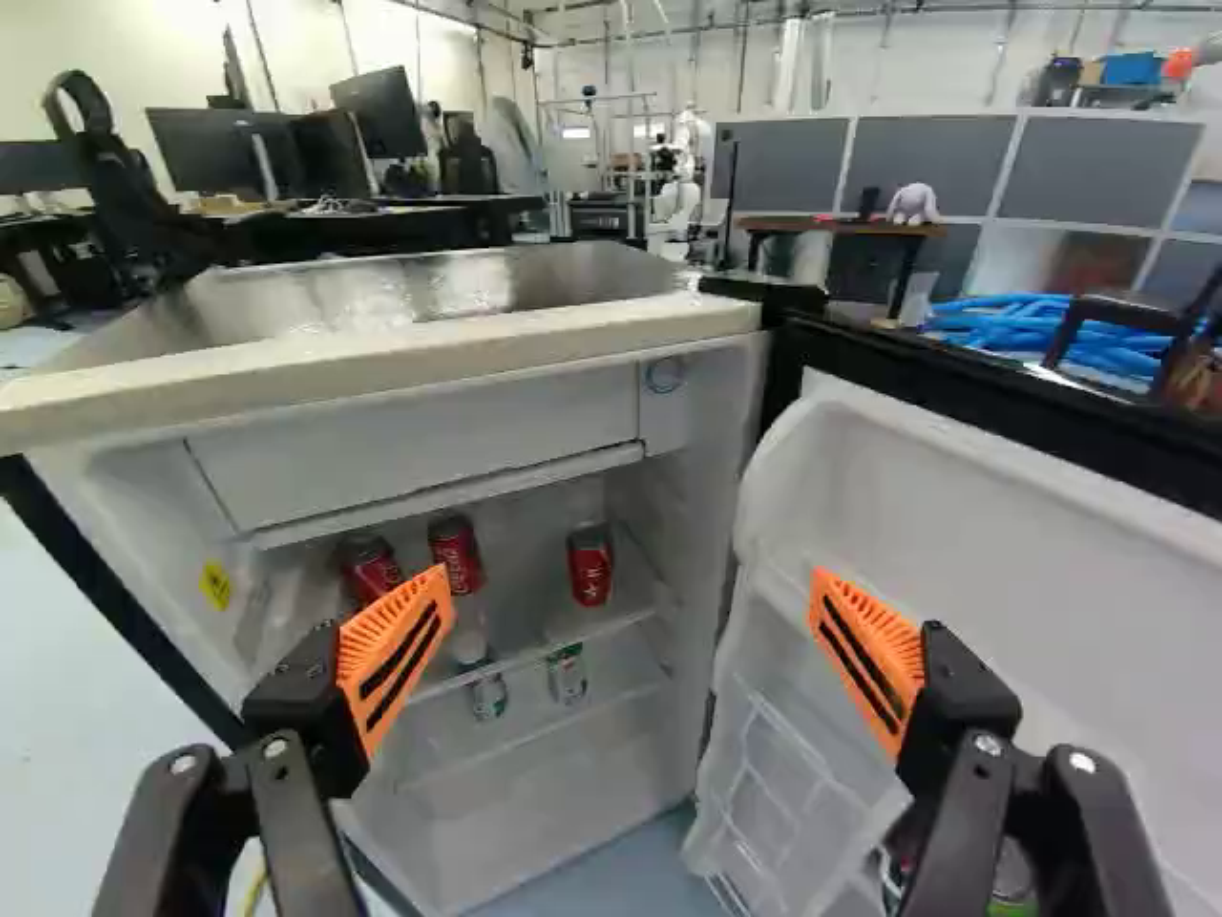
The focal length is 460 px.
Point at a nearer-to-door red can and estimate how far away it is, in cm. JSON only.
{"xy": [589, 566], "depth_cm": 56.1}
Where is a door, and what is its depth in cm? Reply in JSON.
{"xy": [955, 526], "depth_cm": 26.4}
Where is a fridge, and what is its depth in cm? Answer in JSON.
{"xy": [442, 356], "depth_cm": 25.4}
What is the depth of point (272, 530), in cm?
36.0
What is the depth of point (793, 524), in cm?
32.9
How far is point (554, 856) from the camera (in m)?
0.675
